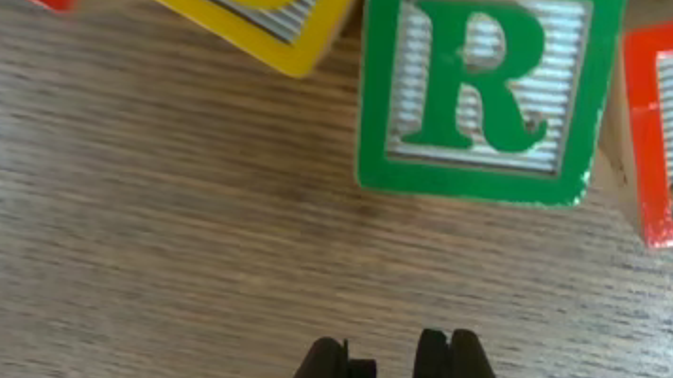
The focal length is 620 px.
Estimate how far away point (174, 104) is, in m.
0.113
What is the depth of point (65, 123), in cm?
11.6
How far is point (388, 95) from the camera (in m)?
0.079
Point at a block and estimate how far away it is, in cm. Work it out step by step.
Location: (494, 29)
Endpoints: (364, 66), (607, 89)
Size in pixels = √((607 - 364)² + (89 - 66)²) = 244 px
Real size ≈ 3.0 cm
Distance = focal length · real size / size in pixels = 620 · 3.0 / 244 = 7.6 cm
